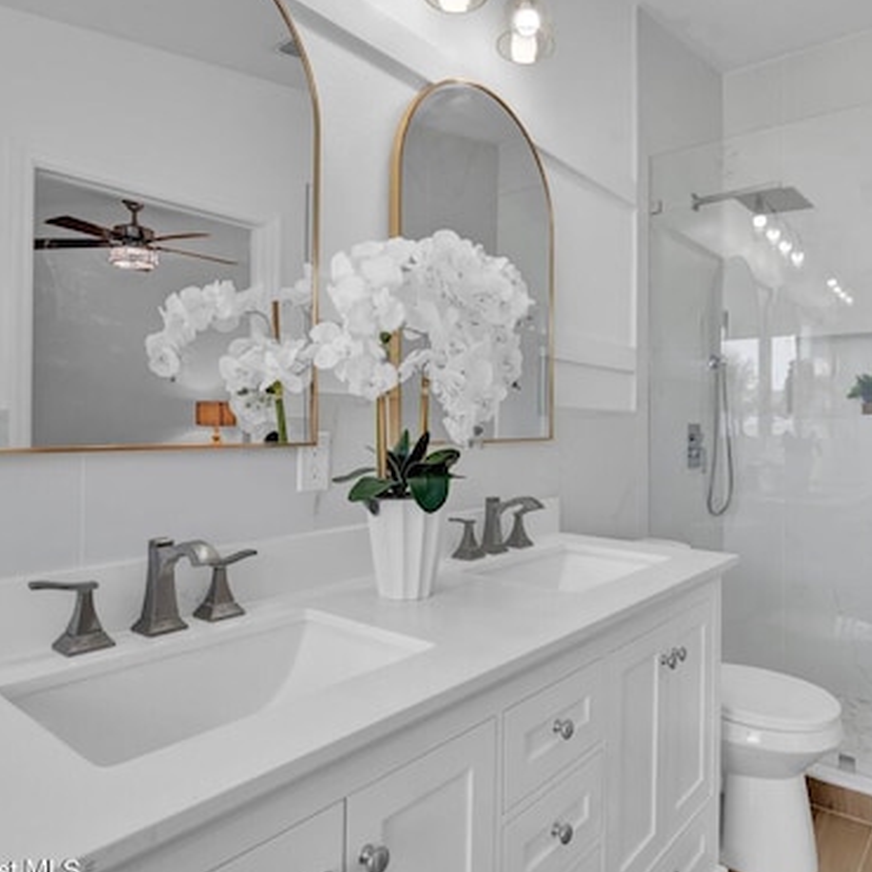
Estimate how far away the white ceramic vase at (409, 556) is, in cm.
137.4
